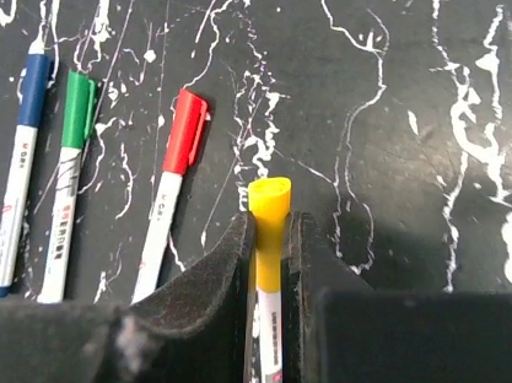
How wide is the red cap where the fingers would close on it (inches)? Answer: 0.6 inches
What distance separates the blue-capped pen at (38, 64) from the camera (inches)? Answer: 10.6 inches
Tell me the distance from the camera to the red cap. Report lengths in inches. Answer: 9.2 inches
